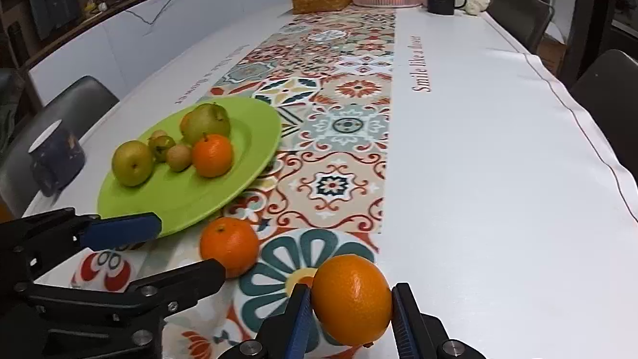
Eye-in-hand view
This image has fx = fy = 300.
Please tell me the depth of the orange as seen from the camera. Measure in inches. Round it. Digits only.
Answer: 4
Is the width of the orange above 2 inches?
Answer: No
